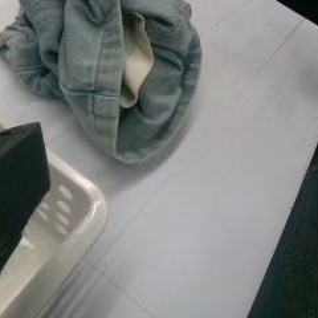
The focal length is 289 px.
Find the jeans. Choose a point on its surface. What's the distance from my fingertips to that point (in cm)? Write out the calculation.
Where the fingertips would meet: pixel (186, 146), depth: about 10.8 cm
Jeans: pixel (111, 73), depth: about 19.3 cm
Forward = object depth - fingertip depth = 19.3 - 10.8 = 8.5 cm
Right of the fingertips: about -4.6 cm
Down from the fingertips: about -5.3 cm
Straight-line distance = sqrt(forward^2 + right^2 + down^2) = sqrt(8.5^2 + (-4.6)^2 + (-5.3)^2) = 11.0 cm
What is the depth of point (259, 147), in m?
0.304
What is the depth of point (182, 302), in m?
0.195
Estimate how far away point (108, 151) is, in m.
0.208
